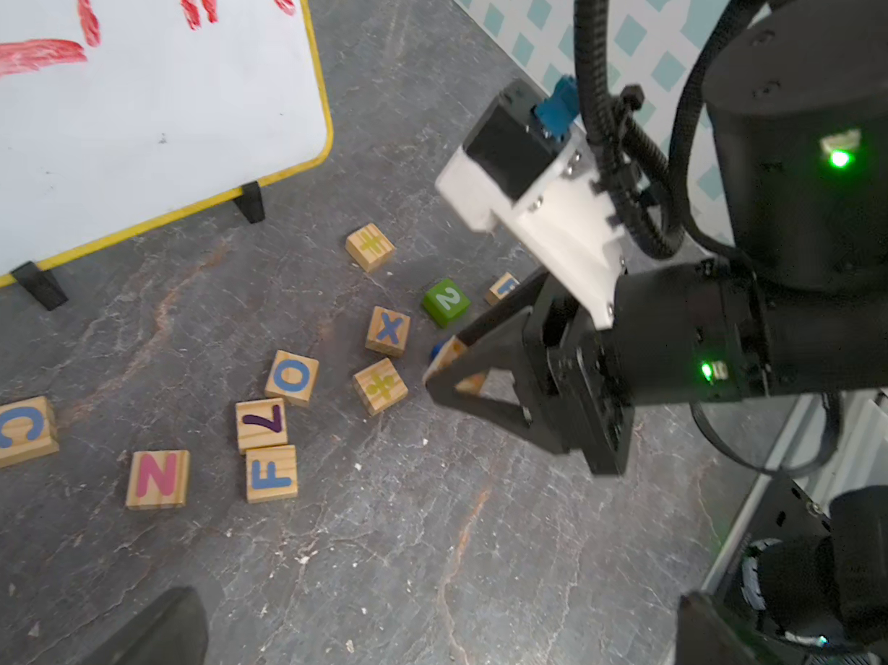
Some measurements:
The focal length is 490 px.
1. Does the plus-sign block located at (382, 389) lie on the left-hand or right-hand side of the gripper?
Left.
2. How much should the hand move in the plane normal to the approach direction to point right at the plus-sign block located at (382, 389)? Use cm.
3.8 centimeters to the left, then 10.1 centimeters down.
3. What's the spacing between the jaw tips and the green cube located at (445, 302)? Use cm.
32.4 centimeters.
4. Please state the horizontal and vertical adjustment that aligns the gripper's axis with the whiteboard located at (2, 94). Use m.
0.243 meters to the left, then 0.083 meters up.
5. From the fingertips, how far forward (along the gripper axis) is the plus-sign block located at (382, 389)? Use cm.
24.3 centimeters.
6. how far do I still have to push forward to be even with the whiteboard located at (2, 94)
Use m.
0.241 meters.
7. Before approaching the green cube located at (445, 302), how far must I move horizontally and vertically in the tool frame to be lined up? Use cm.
1.0 centimeters to the right, then 6.6 centimeters down.
